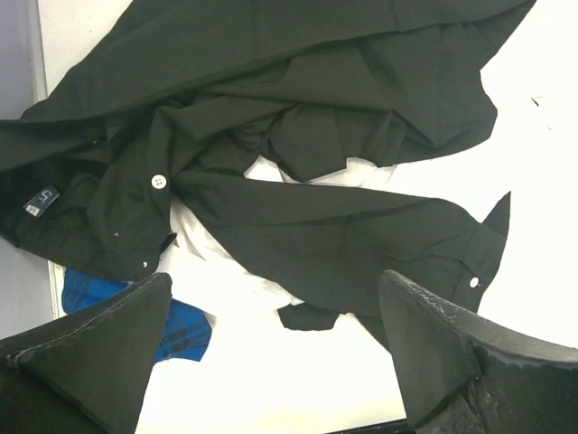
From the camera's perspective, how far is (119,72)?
277 millimetres

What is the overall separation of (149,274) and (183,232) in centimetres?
5.6

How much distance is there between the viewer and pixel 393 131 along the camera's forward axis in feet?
0.972

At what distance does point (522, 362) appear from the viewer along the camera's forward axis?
0.058 m

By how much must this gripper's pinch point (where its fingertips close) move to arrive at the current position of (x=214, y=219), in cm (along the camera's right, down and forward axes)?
(-6.2, -2.6, 16.2)

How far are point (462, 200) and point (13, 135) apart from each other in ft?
1.327

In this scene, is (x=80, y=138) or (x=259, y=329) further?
(x=259, y=329)

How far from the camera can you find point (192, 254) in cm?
32.5

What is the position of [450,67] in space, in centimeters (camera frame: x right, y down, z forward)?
(14.3, -13.9, 31.8)

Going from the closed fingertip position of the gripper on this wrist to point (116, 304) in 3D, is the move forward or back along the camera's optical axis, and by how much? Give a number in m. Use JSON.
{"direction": "back", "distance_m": 0.044}

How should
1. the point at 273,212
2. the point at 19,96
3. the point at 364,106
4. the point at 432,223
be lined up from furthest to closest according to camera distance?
1. the point at 19,96
2. the point at 432,223
3. the point at 273,212
4. the point at 364,106

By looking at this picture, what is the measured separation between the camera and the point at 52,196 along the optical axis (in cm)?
35.5

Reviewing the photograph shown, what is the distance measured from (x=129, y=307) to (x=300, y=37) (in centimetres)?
23.6

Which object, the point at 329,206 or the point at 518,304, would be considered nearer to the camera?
the point at 329,206

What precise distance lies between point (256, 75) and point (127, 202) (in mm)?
152

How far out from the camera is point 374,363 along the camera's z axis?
378 millimetres

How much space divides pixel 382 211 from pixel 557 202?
0.244 m

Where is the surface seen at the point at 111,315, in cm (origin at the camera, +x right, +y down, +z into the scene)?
(-5.1, 2.7, 9.8)

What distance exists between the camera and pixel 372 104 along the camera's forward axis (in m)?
0.273

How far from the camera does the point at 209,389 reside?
364 mm

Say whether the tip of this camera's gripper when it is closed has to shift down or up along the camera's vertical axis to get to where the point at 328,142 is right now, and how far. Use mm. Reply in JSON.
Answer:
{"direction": "up", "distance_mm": 89}

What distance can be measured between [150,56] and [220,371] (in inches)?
11.96

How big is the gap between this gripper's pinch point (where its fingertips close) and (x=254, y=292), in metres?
0.191

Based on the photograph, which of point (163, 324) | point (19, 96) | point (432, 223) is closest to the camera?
point (163, 324)

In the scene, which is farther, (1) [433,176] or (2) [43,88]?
(2) [43,88]

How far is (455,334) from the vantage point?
0.081m

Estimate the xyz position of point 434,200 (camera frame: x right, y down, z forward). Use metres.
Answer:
(0.133, -0.019, 0.330)
